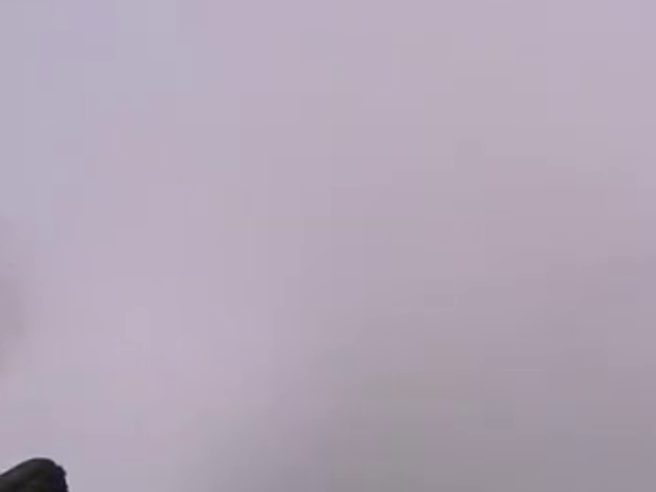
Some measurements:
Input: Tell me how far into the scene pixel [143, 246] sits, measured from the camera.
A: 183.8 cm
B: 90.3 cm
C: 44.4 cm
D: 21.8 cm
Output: D
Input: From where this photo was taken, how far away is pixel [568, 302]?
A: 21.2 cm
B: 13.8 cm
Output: A
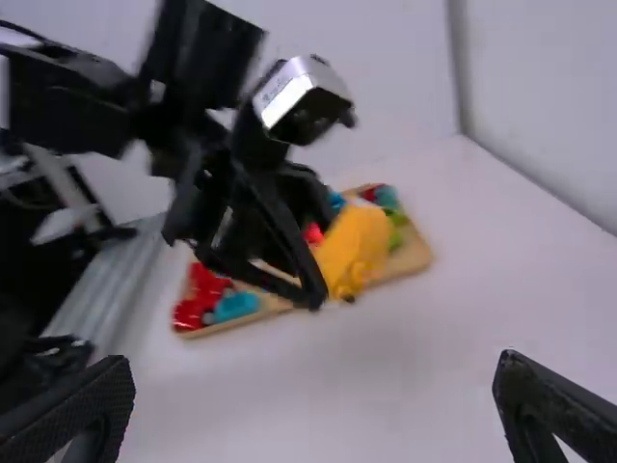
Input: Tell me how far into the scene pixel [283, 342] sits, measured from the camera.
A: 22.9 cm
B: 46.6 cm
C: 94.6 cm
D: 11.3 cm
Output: B
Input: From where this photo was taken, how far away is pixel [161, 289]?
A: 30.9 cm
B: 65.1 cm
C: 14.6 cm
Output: B
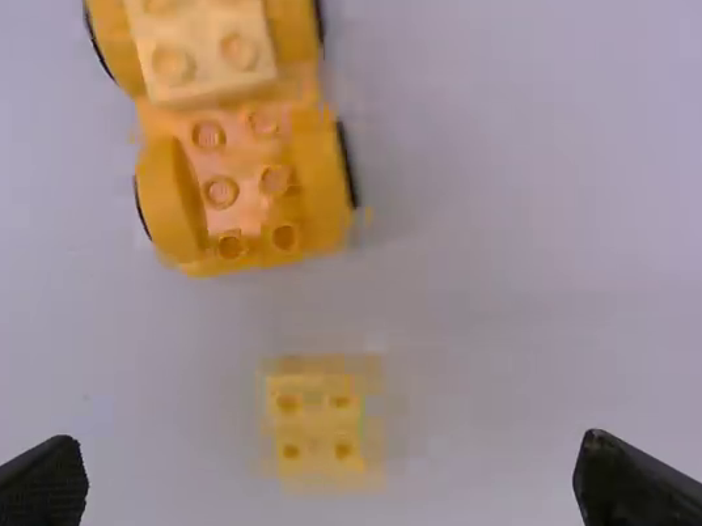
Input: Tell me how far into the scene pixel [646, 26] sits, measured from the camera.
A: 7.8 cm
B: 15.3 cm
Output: B
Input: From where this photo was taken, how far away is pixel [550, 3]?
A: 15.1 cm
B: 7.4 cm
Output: A
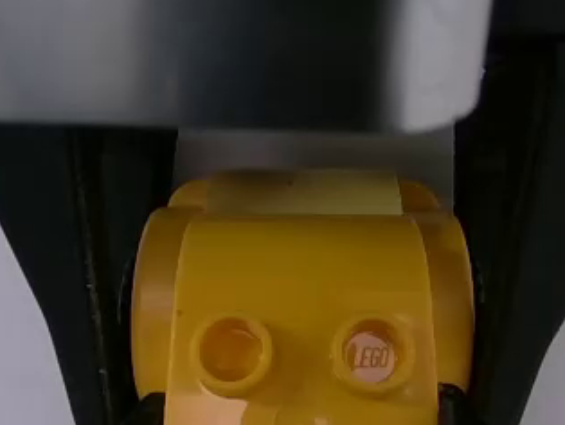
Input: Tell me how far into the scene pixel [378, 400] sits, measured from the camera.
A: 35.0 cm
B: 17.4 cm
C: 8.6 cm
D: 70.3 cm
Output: C
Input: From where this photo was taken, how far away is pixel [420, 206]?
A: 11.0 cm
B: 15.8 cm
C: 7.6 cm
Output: A
